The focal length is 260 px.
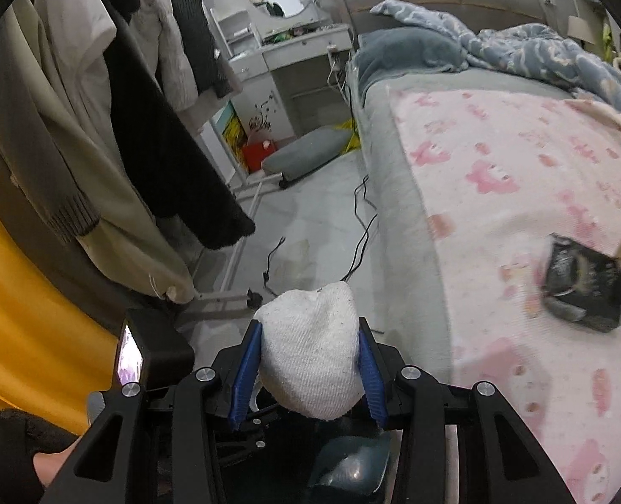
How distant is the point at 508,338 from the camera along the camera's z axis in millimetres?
111

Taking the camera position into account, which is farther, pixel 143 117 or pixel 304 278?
pixel 304 278

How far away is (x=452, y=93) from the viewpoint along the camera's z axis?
0.392m

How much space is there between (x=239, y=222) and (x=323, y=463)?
20.21 inches

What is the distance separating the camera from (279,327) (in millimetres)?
108

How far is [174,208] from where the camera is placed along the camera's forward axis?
49.9 centimetres

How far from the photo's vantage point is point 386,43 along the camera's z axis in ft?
2.145

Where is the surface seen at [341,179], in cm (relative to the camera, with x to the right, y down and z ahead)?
(13.5, -31.8, 111.0)

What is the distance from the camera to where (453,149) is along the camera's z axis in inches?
10.30

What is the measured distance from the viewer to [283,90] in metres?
1.331

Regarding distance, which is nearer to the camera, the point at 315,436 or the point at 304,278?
the point at 315,436

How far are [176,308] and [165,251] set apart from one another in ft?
1.488

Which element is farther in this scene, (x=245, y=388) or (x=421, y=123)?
(x=421, y=123)

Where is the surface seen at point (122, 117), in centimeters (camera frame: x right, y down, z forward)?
(-34.3, -24.9, 33.5)

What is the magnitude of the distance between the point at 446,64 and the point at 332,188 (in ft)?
2.253

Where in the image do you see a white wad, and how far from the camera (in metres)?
[313,352], 0.098 metres

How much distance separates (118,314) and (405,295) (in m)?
0.631

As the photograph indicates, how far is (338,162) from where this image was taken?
122.1 centimetres
